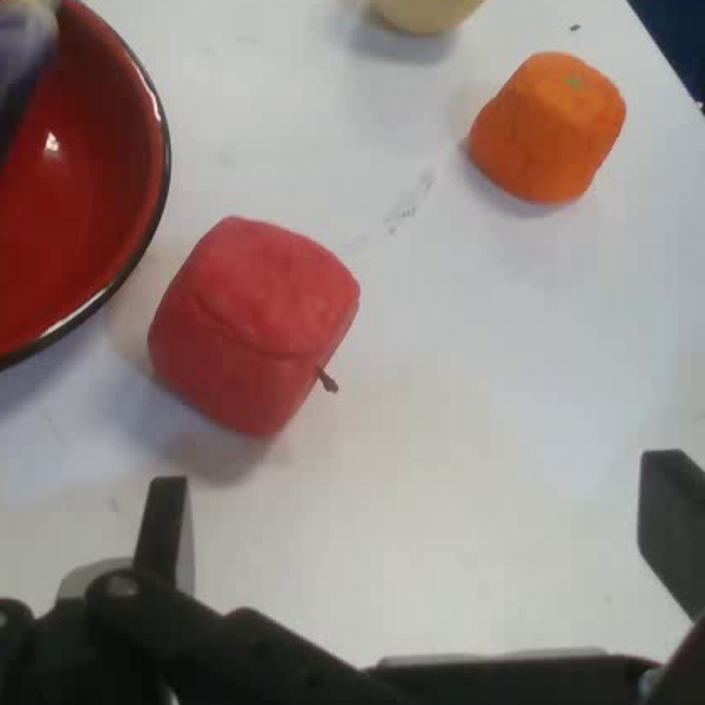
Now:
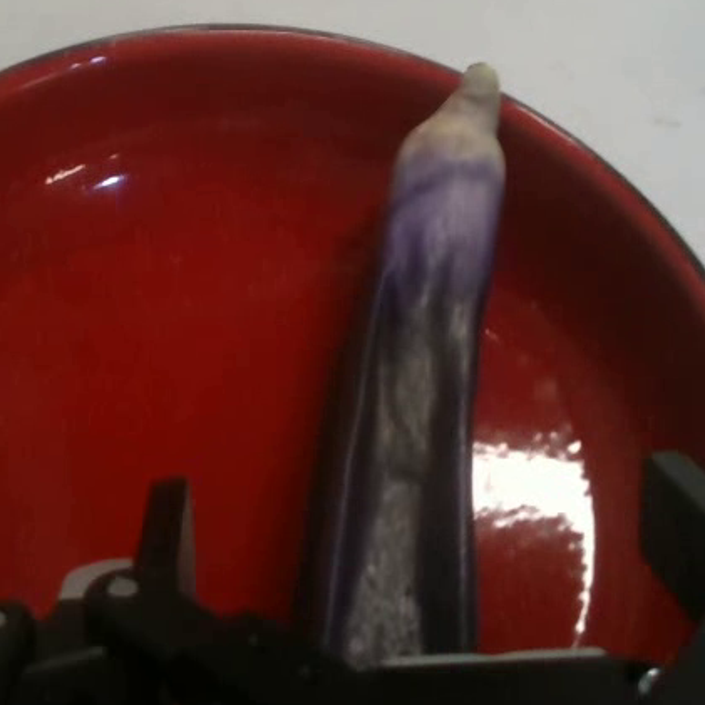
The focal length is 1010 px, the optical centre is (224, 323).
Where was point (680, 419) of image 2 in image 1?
[130, 176]
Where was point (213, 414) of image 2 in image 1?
out of view
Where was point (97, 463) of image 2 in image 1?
out of view
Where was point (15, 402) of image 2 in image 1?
out of view
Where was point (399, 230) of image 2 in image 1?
out of view
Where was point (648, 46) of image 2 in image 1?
[212, 11]
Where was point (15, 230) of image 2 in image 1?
out of view
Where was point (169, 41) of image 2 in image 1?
out of view
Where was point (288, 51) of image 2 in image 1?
out of view
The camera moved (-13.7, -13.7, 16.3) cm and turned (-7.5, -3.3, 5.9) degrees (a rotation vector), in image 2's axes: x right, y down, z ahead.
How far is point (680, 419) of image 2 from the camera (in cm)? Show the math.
In image 1: (130, 176)
Lens distortion: small
With the camera's turn undone = (130, 176) rotated by (7.5, 3.3, -5.9) degrees = (165, 47)
Shift in x = 165 - 680 = -515 px
Pixels from centre = 165 - 224 = -59 px
Depth = (focal length × move right - pixels from centre × move ahead) / shift = (1010 × (-13.7) - (-59) × 16.3) / (-515) = (-13837 - (-961.7)) / (-515) = -12875.3 / (-515) = 25.0 cm
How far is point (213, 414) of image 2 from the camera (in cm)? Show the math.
In image 1: out of view, so can't triangulate
Estimated depth ≈ 26.5 cm
